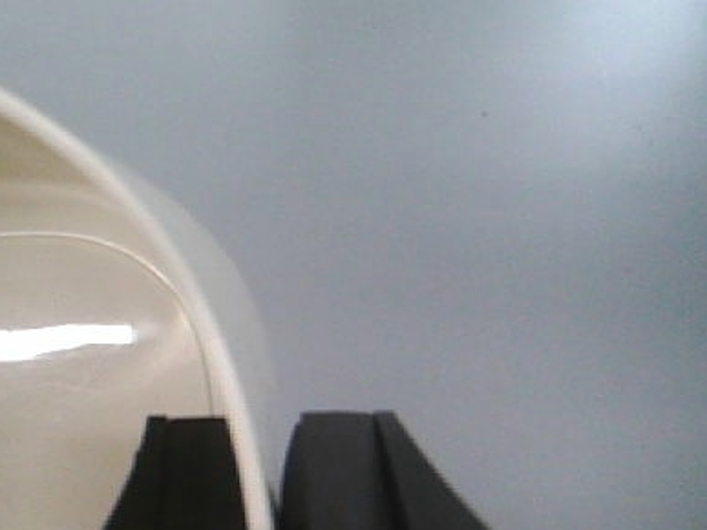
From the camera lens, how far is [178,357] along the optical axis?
169mm

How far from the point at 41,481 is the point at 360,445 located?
8.9 cm

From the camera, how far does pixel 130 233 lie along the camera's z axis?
0.164 metres

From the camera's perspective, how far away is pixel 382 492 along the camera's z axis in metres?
0.099

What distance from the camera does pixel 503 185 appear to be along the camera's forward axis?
59.40 inches

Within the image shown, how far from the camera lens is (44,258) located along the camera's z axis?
16.3 cm

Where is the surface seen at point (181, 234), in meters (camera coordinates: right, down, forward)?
(-0.213, -0.037, 1.105)

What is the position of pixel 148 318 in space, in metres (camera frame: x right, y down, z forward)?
(-0.039, 0.010, 0.169)

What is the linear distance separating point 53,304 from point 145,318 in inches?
0.67

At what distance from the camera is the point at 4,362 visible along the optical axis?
16.8 centimetres

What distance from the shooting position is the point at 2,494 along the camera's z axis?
0.168 meters

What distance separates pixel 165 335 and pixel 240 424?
0.066m

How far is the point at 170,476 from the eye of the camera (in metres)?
0.099

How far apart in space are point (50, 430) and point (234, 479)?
0.083 m

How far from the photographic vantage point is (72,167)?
0.152m

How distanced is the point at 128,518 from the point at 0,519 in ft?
0.290

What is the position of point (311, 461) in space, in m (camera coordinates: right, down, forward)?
(-0.005, 0.022, 0.102)
